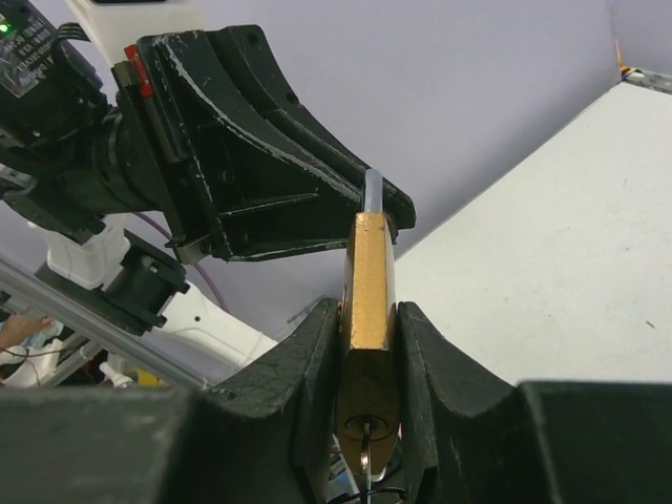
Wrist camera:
[request] The spot at 380,93 is how far from the camera?
[reply] 730 millimeters
[request] Can you tell me which is farther away, the spot at 106,297 or the spot at 382,60?
[reply] the spot at 382,60
[request] Depth reading at the spot at 205,347?
[reply] 549 millimeters
[request] What's the z-distance of the spot at 202,134 from the camera?
[reply] 197 millimeters
[request] Guess how far the spot at 223,415 is from the lens.
[reply] 42 millimeters
